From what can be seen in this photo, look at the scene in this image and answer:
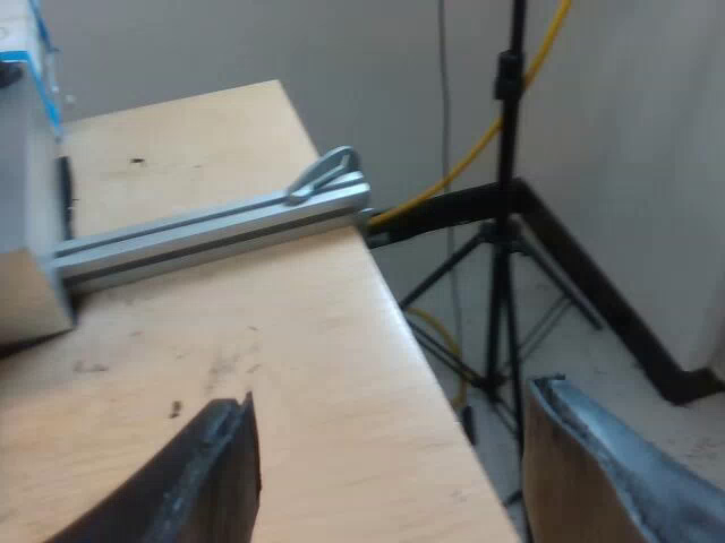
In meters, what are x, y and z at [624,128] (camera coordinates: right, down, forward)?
(0.463, -0.286, 1.281)

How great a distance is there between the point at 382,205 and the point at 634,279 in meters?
0.582

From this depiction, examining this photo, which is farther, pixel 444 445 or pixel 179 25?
pixel 179 25

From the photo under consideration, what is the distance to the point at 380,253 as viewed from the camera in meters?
1.722

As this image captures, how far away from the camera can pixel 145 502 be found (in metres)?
0.080

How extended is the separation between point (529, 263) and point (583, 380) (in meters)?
0.375

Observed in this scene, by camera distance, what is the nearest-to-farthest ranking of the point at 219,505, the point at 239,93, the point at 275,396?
the point at 219,505 → the point at 275,396 → the point at 239,93

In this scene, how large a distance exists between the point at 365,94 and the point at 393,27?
143mm

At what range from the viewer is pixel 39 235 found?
48.6 cm

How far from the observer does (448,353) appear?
1.405 metres

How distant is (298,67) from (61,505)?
1068 mm

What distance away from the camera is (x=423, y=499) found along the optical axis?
39.3cm

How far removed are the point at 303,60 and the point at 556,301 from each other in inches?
30.82

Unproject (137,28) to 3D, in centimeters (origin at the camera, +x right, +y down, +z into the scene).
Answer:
(-39.7, -43.2, 117.8)

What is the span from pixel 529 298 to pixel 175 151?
1.117m

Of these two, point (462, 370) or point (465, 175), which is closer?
point (462, 370)

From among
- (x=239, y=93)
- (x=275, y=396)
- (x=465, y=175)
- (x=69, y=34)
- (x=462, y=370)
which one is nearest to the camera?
(x=275, y=396)

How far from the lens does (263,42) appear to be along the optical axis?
1.269 metres

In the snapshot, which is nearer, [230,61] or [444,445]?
[444,445]

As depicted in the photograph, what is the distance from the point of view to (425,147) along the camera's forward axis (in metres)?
1.565

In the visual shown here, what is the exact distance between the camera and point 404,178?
1603 mm

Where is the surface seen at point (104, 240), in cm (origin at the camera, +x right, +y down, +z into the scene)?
(-20.2, -3.3, 52.6)

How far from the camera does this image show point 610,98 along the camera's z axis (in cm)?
129.3
